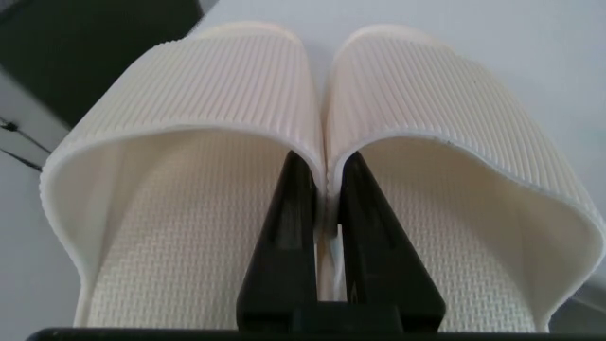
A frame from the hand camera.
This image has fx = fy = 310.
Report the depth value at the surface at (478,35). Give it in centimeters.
30.9 cm
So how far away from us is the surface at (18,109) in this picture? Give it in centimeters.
42.3 cm
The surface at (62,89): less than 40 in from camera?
Yes
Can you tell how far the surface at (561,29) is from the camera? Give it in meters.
0.309 m
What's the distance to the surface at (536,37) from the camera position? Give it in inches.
12.0 in
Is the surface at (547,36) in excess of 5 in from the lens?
Yes
